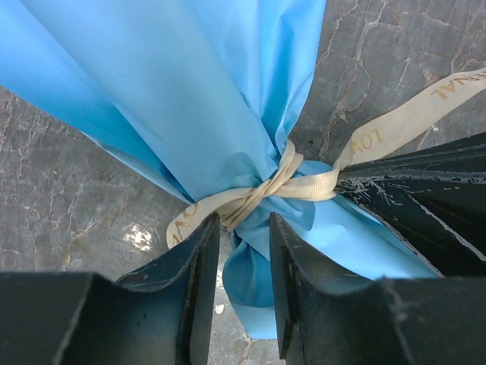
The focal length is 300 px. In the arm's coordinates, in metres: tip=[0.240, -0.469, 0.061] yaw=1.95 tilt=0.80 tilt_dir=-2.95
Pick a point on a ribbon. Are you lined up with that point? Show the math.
Ribbon: pixel (383, 134)
Spot straight below the gripper: (243, 220)
Offset right in the picture ≈ 0.106 m
Offset up in the picture ≈ 0.046 m
Picture right, in the arm's axes = (cos(yaw), sin(yaw)) = (cos(1.95), sin(1.95)) = (-0.370, 0.929)
Picture up, in the arm's axes = (-sin(yaw), cos(yaw)) = (-0.929, -0.370)
Move = offset right * picture right + offset up * picture up = 0.106 * (-0.370, 0.929) + 0.046 * (-0.929, -0.370) = (-0.082, 0.081) m
New position = tip + move = (0.240, -0.469) + (-0.082, 0.081) = (0.158, -0.388) m
Length of the move = sqrt((-0.082)^2 + 0.081^2) = 0.115 m
Lined up (within 0.02 m)? 0.115 >= 0.02, so no
